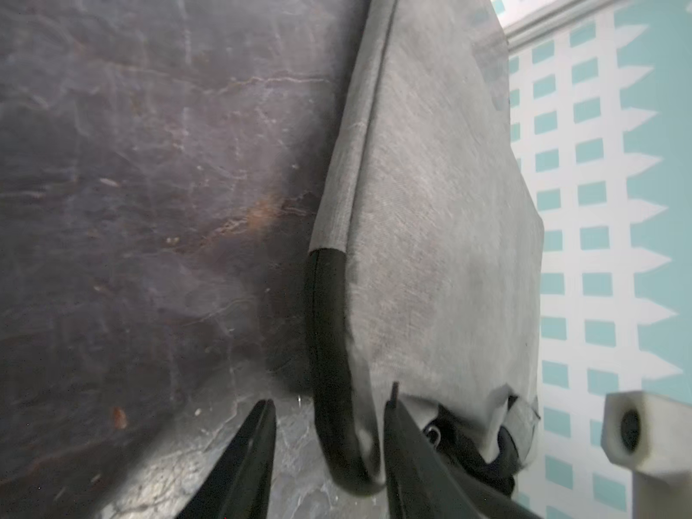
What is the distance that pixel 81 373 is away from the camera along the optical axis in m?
0.08

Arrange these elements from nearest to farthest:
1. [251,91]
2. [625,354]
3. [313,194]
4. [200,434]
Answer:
[200,434], [251,91], [313,194], [625,354]

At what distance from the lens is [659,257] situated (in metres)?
0.39

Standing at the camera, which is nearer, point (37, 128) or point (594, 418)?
point (37, 128)

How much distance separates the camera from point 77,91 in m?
0.08

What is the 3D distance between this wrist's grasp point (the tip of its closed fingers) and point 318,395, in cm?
0.7

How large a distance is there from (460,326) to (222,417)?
14.3 cm

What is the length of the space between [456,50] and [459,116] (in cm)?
4.7

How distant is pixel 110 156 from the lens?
8.4 cm

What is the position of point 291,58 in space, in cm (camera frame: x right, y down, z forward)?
(-2.7, -9.3, 14.0)

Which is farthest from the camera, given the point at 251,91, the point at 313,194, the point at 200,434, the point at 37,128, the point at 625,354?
the point at 625,354

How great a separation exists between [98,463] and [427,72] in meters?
0.22

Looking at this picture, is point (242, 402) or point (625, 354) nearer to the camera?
point (242, 402)

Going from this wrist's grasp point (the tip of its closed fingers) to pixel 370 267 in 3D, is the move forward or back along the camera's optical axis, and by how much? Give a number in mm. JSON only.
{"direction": "forward", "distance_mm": 27}

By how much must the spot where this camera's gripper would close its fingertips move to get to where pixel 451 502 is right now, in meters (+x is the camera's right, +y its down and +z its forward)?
(0.028, -0.002, -0.035)

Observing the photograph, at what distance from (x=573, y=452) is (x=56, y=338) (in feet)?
1.83

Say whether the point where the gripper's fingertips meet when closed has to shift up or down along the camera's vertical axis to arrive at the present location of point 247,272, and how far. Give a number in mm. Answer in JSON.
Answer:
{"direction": "up", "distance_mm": 43}

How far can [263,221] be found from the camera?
0.12 metres

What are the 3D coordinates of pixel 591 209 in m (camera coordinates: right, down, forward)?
(0.346, -0.067, 0.436)

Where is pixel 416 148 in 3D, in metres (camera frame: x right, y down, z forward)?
(0.036, -0.055, 0.155)

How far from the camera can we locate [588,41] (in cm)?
46.5

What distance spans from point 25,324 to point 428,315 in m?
0.15

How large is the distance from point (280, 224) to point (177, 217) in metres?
0.04

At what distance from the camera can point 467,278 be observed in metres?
0.20

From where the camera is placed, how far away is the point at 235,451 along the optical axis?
71 millimetres

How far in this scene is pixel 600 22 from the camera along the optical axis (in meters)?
0.46

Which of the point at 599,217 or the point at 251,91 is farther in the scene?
the point at 599,217
